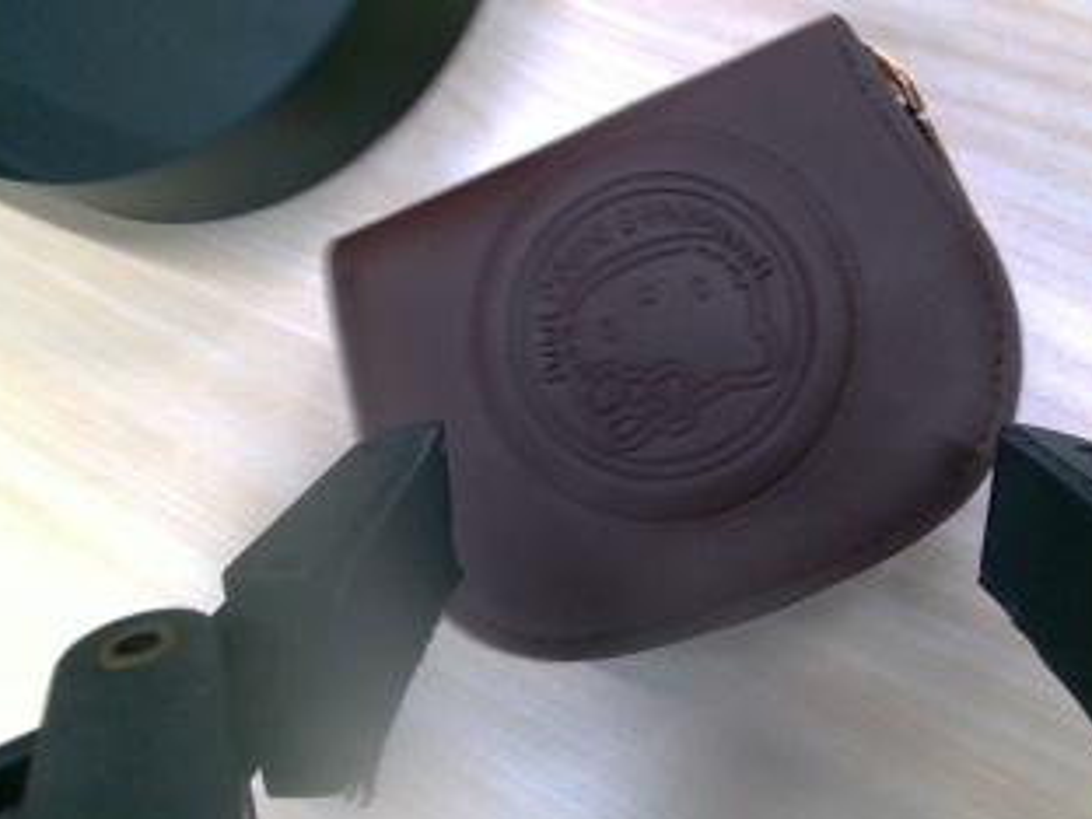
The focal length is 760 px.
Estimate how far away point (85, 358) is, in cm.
17.1
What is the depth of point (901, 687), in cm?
14.0
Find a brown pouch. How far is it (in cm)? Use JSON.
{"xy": [691, 313], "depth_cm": 12.0}
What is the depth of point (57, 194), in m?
0.144
